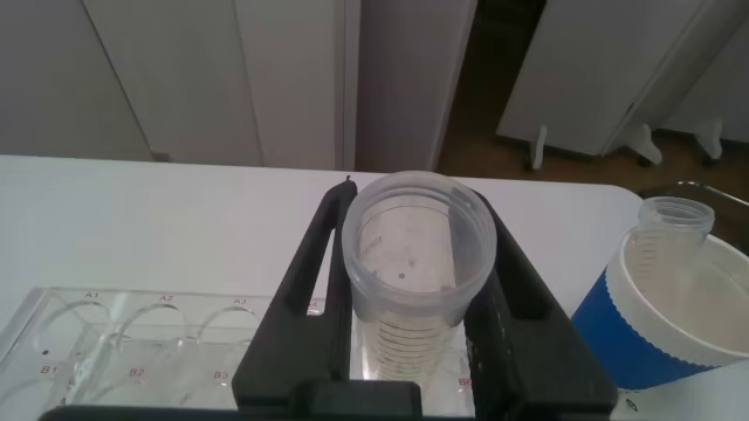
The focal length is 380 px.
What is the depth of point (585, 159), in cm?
149.7
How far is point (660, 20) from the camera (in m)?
1.083
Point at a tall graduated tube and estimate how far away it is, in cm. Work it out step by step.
Pixel: (677, 220)
Edges: (627, 245), (693, 265)
Span in pixels = √((693 - 627)² + (265 - 245)²) = 69 px
True span ≈ 3.8 cm
Depth = focal length · true span / span in pixels = 380 · 3.8 / 69 = 20.9 cm
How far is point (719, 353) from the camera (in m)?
0.168
